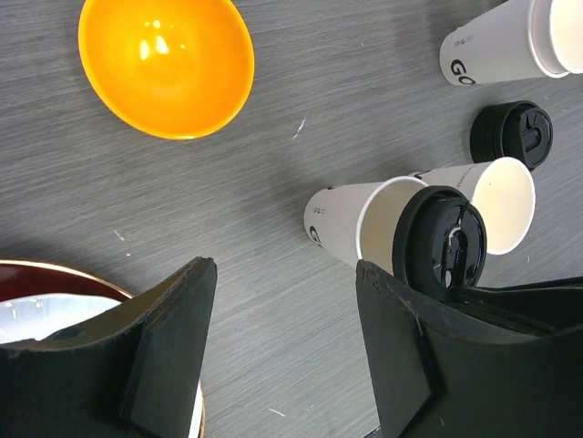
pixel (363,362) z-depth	418 mm.
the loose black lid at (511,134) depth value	404 mm.
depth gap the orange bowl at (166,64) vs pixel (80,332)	199 mm.
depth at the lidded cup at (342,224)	278 mm.
